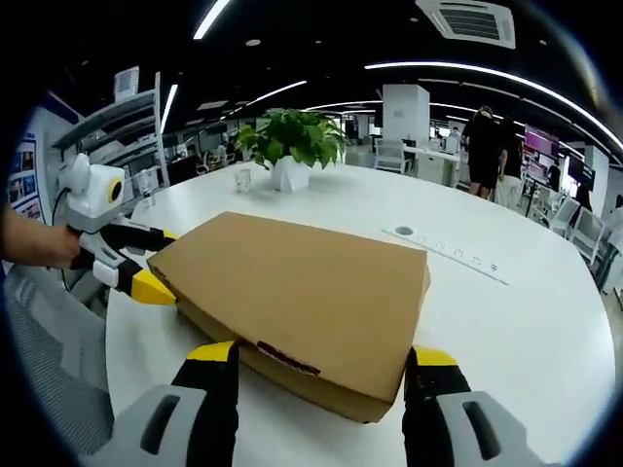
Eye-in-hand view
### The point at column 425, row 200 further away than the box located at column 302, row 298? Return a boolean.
True

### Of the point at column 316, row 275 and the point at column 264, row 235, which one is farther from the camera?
The point at column 264, row 235, I'd say.

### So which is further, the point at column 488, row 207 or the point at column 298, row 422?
The point at column 488, row 207 is more distant.

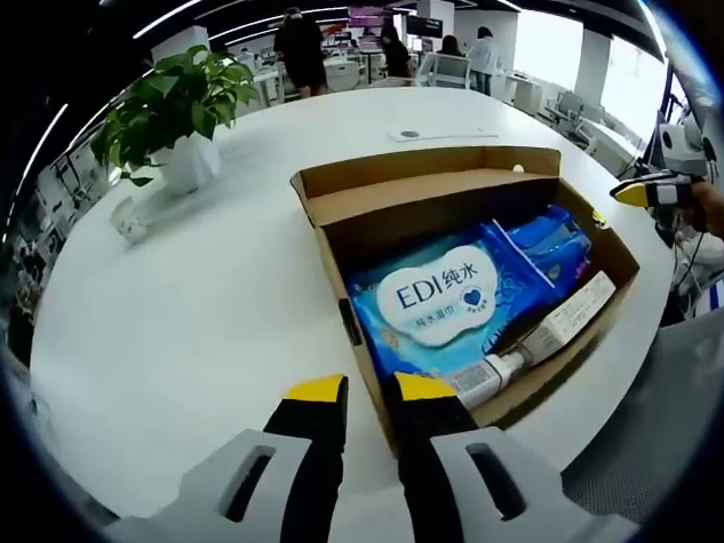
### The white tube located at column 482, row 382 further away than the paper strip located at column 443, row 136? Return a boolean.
False

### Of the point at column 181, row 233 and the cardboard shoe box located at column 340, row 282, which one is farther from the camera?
The point at column 181, row 233, I'd say.

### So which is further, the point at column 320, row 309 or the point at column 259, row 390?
The point at column 320, row 309 is more distant.

